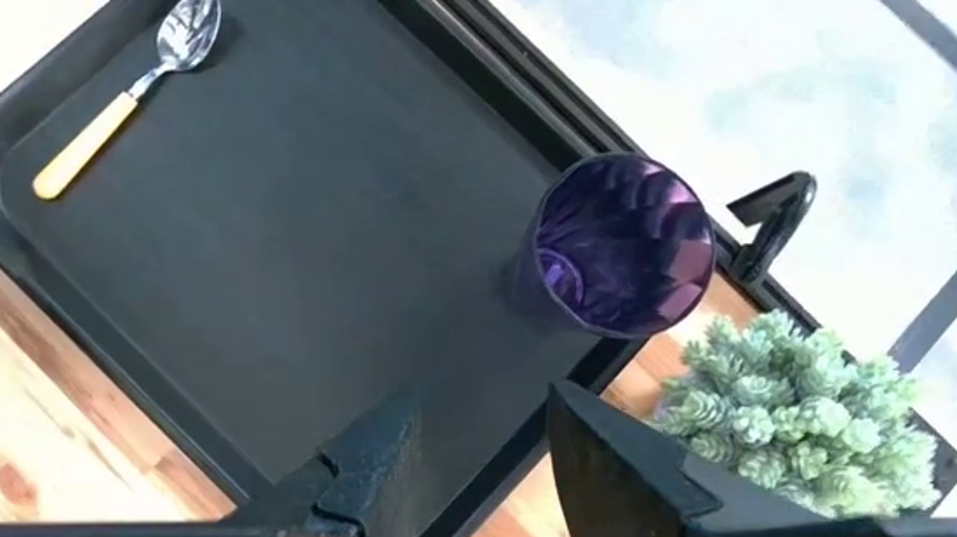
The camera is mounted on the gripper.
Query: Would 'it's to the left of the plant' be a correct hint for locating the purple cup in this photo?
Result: yes
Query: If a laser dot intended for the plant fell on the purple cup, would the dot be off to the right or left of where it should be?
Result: left
